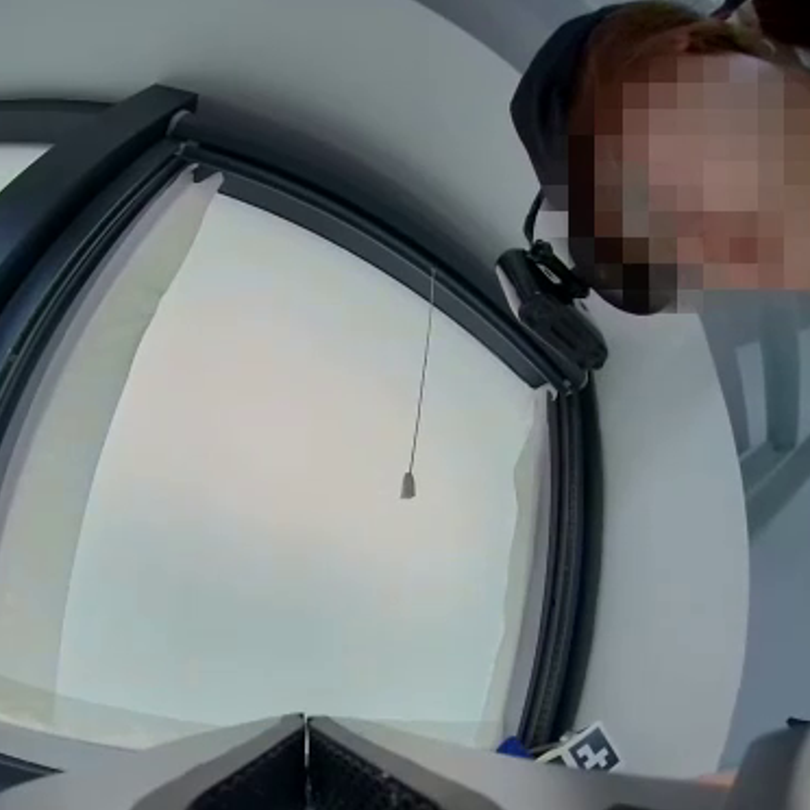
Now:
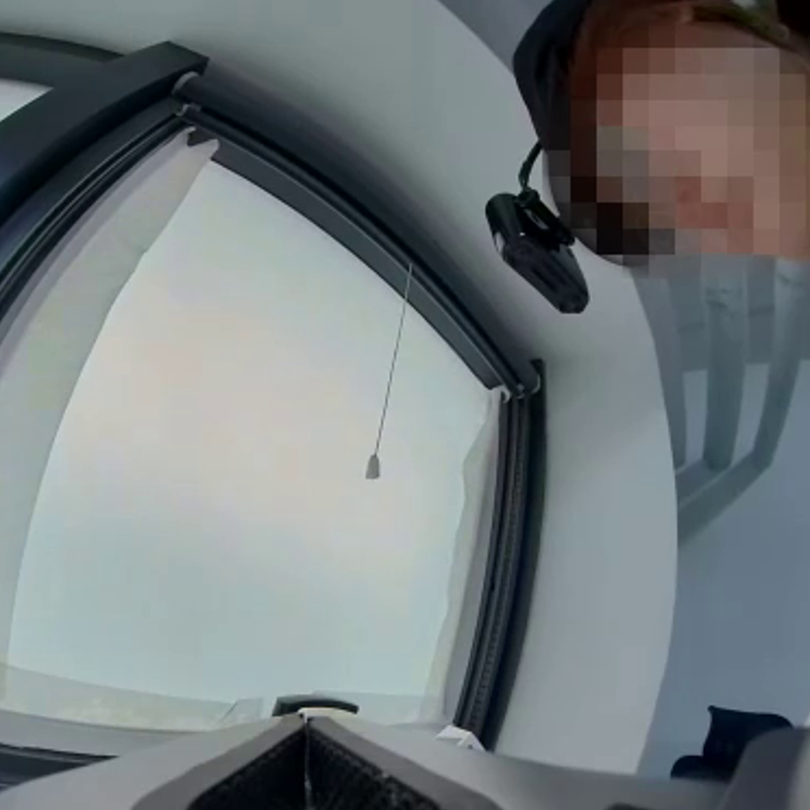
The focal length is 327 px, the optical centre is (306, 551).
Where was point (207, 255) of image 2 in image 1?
[226, 288]
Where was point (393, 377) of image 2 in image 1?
[428, 387]
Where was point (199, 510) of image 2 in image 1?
[236, 540]
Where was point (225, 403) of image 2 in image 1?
[256, 432]
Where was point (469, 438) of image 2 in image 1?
[517, 442]
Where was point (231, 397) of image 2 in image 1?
[262, 425]
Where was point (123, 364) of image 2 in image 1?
[153, 404]
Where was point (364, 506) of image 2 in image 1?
[405, 525]
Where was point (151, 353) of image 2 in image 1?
[179, 391]
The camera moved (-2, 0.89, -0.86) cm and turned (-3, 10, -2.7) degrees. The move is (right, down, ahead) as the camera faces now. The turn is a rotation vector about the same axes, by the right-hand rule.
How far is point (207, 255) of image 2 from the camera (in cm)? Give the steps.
Match in image 1: (226, 288)
Lens distortion: too large to triangulate
Depth by eye: about 31.0 cm
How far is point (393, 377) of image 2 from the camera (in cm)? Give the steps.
Match in image 1: (428, 387)
Lens distortion: too large to triangulate
Depth by eye: about 47.8 cm
